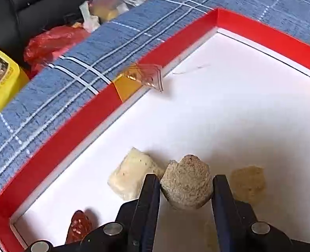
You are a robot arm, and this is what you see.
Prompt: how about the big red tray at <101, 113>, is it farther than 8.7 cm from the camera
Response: yep

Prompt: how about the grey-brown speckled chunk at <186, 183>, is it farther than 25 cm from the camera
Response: nope

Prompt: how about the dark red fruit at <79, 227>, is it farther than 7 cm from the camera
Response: yep

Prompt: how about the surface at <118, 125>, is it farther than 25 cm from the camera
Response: nope

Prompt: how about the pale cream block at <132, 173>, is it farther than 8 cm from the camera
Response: yep

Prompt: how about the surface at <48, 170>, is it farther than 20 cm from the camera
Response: nope

